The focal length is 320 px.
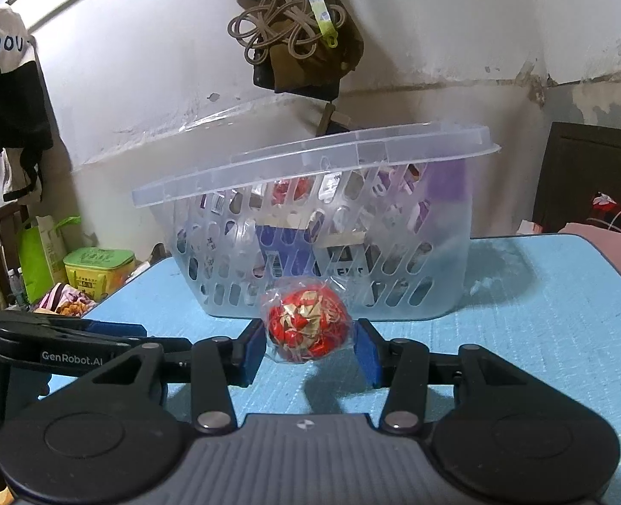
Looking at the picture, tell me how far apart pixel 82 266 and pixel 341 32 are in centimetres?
105.2

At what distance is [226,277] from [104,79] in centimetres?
106.6

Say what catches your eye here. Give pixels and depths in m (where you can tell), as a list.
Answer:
- clear slotted basket [314,230]
- table [157,296]: 0.348 m

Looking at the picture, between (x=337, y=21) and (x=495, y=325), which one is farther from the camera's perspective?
(x=337, y=21)

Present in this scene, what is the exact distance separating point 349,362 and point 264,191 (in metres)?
0.12

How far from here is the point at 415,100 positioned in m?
0.88

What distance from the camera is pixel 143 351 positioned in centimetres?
8.3

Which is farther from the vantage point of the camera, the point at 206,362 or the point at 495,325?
the point at 495,325

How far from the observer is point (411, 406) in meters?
0.06

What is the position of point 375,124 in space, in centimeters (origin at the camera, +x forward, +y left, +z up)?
(91.2, -20.1, 39.1)

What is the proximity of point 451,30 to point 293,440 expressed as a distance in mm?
1157

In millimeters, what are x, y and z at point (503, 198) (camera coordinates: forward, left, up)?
(991, -697, 193)

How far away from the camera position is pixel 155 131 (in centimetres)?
90.2

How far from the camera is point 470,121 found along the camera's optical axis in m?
0.90

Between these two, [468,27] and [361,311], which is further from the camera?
[468,27]

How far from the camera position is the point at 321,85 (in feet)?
2.31

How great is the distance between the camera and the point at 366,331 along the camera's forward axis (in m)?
0.12

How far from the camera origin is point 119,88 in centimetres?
83.9
